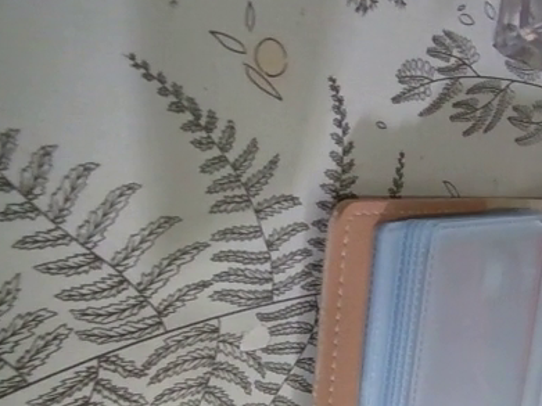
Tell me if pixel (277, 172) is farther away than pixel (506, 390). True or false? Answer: False
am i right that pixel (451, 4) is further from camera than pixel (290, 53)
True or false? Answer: True
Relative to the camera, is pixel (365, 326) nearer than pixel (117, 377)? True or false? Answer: False
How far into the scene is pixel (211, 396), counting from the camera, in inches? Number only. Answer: 4.4
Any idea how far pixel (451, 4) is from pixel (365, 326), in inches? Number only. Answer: 3.3
